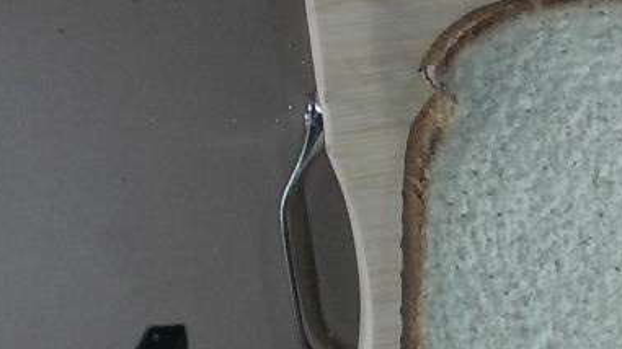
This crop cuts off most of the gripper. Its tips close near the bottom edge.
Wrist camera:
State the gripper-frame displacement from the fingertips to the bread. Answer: right 5.4 cm, up 2.3 cm, forward 7.1 cm
